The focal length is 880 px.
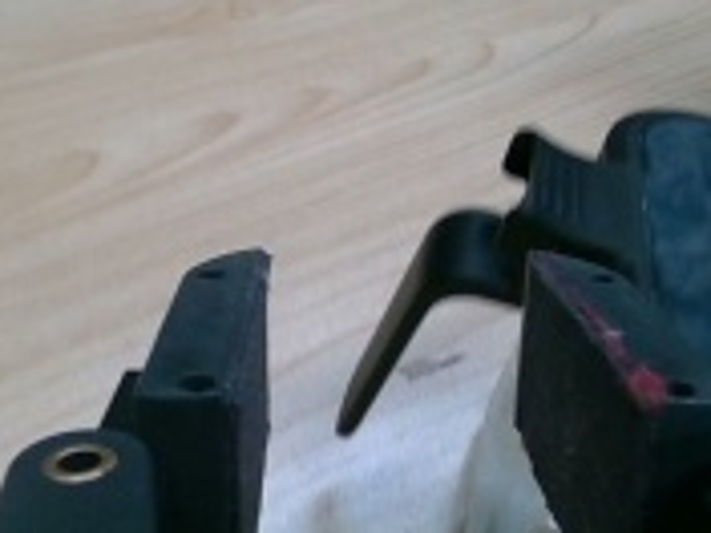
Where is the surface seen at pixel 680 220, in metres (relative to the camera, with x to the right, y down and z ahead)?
(0.051, -0.007, 0.141)

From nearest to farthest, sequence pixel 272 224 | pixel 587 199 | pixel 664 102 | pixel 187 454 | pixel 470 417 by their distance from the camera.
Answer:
pixel 187 454 < pixel 587 199 < pixel 470 417 < pixel 272 224 < pixel 664 102

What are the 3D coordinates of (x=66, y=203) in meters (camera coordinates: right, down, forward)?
(-0.081, -0.018, 0.243)

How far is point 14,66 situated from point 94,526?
25.6 centimetres

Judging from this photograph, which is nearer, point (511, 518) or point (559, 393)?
point (559, 393)

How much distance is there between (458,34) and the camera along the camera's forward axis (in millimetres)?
351

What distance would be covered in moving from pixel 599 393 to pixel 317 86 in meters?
0.24

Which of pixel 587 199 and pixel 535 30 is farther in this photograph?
pixel 535 30

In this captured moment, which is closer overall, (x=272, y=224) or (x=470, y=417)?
(x=470, y=417)

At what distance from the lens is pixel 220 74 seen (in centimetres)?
30.1

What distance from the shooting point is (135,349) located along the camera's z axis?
0.21 meters

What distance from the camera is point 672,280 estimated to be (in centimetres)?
12.0

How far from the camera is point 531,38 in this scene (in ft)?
1.18

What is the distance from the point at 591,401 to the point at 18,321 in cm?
16.5

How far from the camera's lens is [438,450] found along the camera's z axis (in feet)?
0.68

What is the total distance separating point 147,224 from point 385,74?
0.12m

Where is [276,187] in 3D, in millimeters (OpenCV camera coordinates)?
(-24, -24, 264)

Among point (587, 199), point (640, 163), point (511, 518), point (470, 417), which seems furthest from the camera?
point (470, 417)

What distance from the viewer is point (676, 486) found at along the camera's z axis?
7.4cm

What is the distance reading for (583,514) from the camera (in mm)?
86

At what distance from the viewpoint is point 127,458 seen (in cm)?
6.8

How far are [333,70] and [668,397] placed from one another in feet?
0.84

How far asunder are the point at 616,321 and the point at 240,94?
0.23 metres
